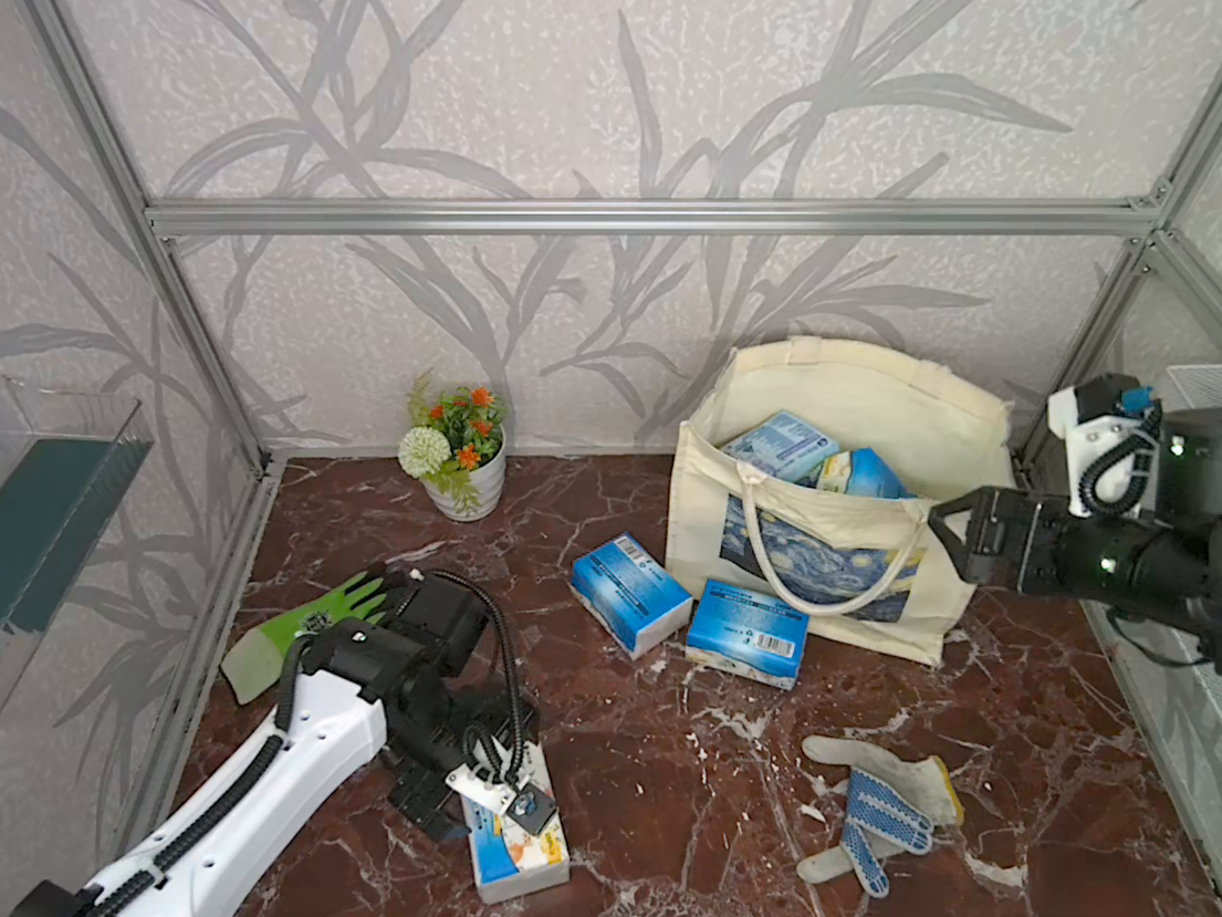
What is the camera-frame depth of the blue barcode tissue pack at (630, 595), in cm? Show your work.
Actual span ~ 15.5 cm
Edge pixels: (586, 550), (675, 640)
Span in the image = sqrt((675 - 586)**2 + (640 - 550)**2) = 127 px
Focal length ~ 810 px
Depth = focal length * actual span / span in the image = 810 * 15.5 / 127 = 98.9 cm
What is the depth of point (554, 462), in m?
1.226
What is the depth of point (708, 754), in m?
0.931
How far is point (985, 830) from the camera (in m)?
0.878
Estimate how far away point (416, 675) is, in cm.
56.4
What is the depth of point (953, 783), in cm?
90.7
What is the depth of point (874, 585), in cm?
86.1
